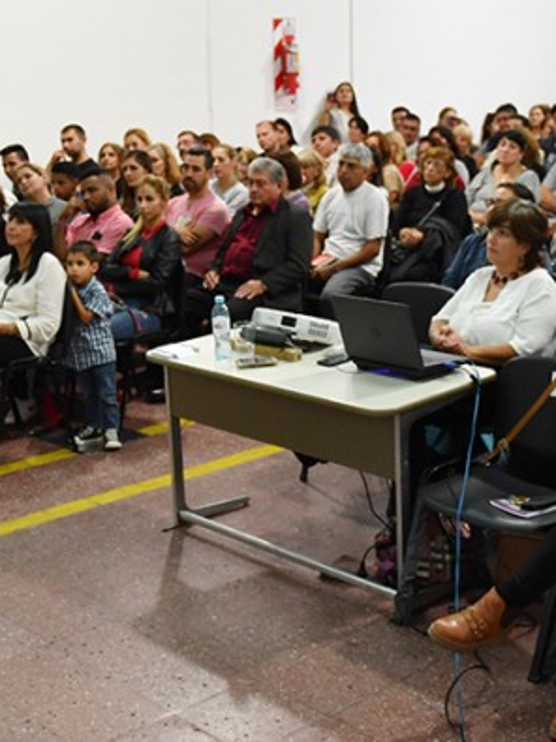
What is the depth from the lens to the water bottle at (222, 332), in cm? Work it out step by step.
Edges: (219, 295), (223, 361)
Physical span across the view ≈ 23.3 cm
Span in pixels = √((223 − 219)² + (361 − 295)²) = 66 px
Focal length ≈ 1300 px
Distance from the camera = focal length × physical span / span in pixels = 1300 × 23.3 / 66 = 458.9 cm
